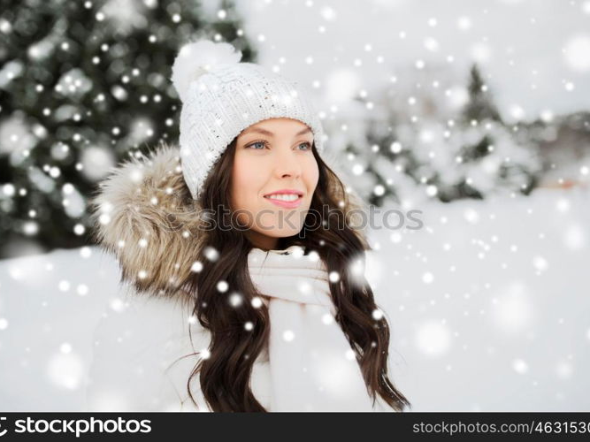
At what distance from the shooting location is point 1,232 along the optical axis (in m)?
5.11

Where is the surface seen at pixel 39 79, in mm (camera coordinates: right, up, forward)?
(-2670, 1482, 4703)

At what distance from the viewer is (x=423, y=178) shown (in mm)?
6595

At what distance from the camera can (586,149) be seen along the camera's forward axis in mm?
6463

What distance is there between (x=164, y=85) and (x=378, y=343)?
13.0 ft

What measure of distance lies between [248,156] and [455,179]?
5.87m

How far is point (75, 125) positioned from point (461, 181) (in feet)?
17.3

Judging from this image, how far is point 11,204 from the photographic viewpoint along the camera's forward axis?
16.3ft

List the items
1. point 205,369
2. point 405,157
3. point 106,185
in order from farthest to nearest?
point 405,157 → point 106,185 → point 205,369

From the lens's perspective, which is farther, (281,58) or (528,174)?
(528,174)

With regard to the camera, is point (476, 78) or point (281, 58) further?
point (476, 78)

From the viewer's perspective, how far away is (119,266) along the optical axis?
61.6 inches

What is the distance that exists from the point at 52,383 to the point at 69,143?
2.97 meters

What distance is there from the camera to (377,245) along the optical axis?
477 cm

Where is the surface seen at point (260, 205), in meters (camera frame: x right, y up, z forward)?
(-0.12, 0.05, 1.52)

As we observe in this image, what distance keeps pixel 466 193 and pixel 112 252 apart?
6.25 metres

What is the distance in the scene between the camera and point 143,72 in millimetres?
4736

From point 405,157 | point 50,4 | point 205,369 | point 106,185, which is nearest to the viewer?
point 205,369

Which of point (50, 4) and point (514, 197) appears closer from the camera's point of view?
point (50, 4)

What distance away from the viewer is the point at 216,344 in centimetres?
144

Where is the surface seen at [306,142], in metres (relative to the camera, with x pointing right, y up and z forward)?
(0.04, 0.28, 1.64)

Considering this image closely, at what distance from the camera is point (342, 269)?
5.54ft

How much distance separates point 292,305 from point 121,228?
0.63 meters
